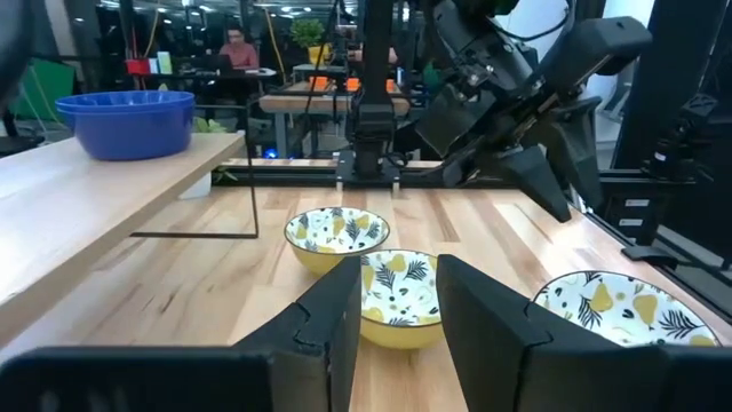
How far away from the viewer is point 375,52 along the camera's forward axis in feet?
1.973

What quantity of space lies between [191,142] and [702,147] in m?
0.874

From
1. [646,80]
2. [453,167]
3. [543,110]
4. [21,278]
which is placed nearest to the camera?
[21,278]

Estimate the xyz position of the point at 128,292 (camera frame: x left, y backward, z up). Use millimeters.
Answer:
(265, -406, -92)

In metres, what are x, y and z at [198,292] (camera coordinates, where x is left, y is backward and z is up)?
(0.189, -0.410, -0.092)

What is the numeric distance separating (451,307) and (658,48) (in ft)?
9.501

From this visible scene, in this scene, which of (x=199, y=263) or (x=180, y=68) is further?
(x=180, y=68)

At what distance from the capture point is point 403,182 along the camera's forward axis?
733 millimetres

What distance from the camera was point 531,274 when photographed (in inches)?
17.94

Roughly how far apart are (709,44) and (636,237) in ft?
6.279

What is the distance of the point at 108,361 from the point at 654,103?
9.633 ft

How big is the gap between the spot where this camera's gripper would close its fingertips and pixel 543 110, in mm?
228

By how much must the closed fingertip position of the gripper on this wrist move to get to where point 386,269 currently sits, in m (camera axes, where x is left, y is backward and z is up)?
(-0.008, -0.278, -0.044)

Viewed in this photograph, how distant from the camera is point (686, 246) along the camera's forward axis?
2161 millimetres

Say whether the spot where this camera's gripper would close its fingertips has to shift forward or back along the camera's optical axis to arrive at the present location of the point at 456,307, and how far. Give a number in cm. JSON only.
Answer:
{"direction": "back", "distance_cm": 2.1}

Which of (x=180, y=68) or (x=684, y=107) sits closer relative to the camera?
(x=684, y=107)

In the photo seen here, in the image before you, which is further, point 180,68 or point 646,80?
point 180,68

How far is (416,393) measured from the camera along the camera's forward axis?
291 millimetres

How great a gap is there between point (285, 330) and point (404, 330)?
9.37 inches

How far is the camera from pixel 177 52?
11.793 ft

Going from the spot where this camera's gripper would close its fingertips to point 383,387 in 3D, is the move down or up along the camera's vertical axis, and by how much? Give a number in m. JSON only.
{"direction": "down", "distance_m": 0.123}

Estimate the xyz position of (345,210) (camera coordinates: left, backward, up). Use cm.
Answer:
(2.9, -48.7, -0.1)

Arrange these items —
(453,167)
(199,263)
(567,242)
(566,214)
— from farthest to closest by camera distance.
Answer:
(567,242) > (199,263) > (453,167) > (566,214)

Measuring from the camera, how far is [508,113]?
290mm

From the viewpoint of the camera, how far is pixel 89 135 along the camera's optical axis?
1.082 ft

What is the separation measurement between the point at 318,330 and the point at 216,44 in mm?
4145

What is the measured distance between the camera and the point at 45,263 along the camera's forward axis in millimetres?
185
